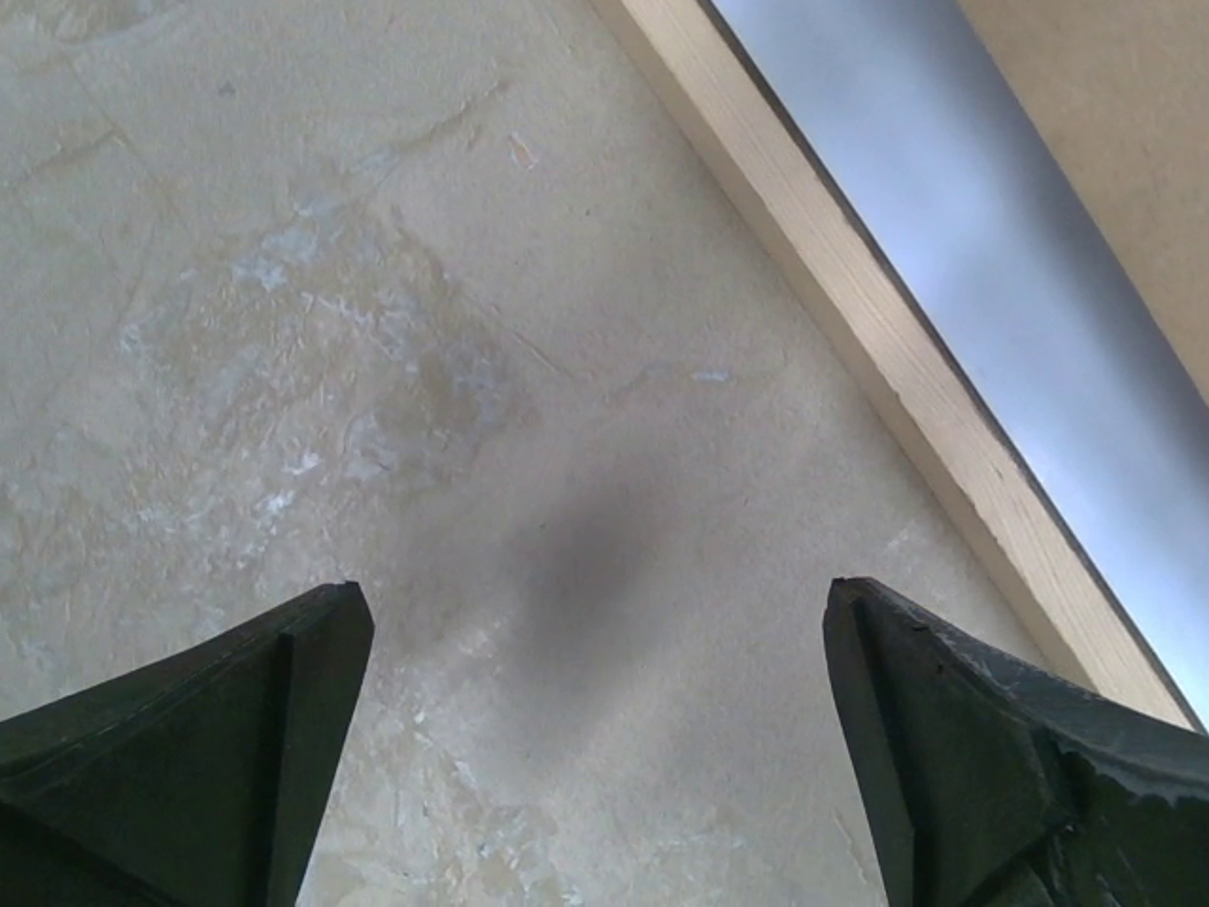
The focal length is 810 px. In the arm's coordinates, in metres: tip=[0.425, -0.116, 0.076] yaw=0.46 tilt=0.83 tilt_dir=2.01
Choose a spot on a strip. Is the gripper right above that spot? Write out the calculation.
Strip: pixel (886, 361)
Where the gripper would land: (604, 558)
Error right in the picture ≈ 0.069 m
Error up in the picture ≈ 0.049 m
Picture right, in the arm's axes = (cos(yaw), sin(yaw)) = (cos(0.46), sin(0.46)) = (0.896, 0.444)
Picture up, in the arm's axes = (-sin(yaw), cos(yaw)) = (-0.444, 0.896)
Move = error right * picture right + error up * picture up = 0.069 * (0.896, 0.444) + 0.049 * (-0.444, 0.896) = (0.040, 0.075) m
Target = tip + move = (0.425, -0.116) + (0.040, 0.075) = (0.465, -0.041) m
Distance to move = sqrt(0.040^2 + 0.075^2) = 0.085 m
Lined up (within 0.02 m)? 0.085 >= 0.02, so no
